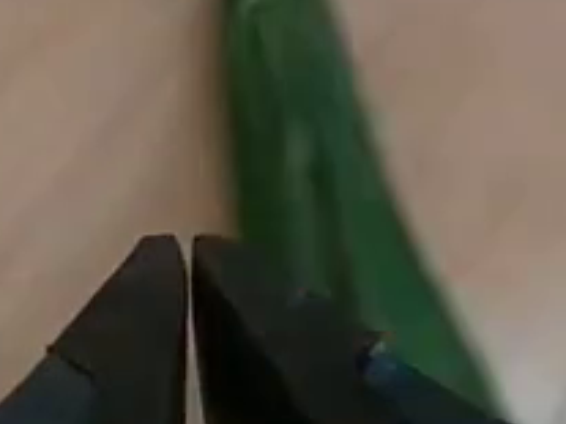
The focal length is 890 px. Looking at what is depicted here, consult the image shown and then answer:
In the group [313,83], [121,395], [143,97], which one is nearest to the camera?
[121,395]

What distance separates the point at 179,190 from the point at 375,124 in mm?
50

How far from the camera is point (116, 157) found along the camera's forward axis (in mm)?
152

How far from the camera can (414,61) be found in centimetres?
19.8

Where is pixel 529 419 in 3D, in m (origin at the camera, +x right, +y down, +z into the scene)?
(0.053, 0.046, 0.217)

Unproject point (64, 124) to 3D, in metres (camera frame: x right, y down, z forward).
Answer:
(-0.037, -0.015, 0.146)

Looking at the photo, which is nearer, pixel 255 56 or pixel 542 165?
pixel 255 56

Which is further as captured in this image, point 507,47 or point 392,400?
point 507,47

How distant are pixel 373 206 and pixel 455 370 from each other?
0.134 ft

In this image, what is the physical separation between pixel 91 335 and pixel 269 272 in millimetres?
24

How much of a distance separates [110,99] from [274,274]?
0.226 feet

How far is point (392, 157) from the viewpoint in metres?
0.193

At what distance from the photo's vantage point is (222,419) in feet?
0.298

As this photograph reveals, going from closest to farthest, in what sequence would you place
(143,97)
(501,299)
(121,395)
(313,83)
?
(121,395) → (143,97) → (313,83) → (501,299)

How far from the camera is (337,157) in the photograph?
0.596 ft

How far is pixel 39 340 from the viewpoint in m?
0.143

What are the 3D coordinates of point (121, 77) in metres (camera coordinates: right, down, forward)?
(-0.028, -0.023, 0.153)

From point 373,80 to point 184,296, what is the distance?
10.7cm

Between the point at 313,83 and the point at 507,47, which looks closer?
the point at 313,83

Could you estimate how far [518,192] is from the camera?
0.217 metres

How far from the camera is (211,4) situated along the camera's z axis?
165mm

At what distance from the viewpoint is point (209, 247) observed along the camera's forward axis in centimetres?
10.0
